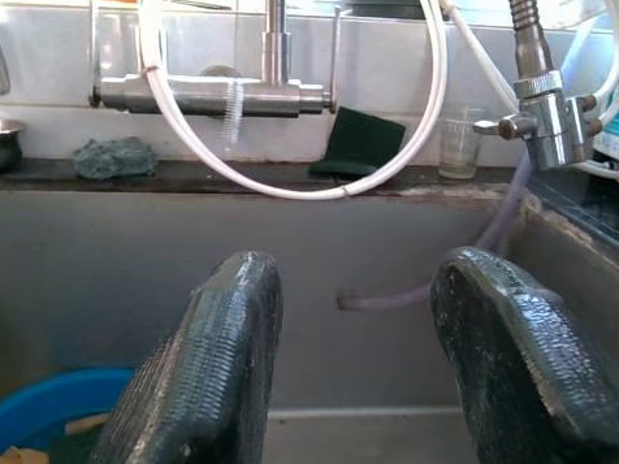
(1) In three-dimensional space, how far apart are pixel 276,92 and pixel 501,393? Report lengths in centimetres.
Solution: 35.9cm
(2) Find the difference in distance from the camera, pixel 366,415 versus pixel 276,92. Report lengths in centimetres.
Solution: 8.2cm
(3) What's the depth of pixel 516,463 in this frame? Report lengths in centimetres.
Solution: 6.6cm
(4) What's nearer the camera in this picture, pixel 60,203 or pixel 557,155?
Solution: pixel 557,155
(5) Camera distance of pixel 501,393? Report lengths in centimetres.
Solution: 7.1cm
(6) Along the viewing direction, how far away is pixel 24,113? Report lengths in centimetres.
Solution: 43.6cm
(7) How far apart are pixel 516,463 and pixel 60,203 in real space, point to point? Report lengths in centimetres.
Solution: 40.2cm
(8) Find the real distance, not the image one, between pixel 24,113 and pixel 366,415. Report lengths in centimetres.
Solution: 39.8cm
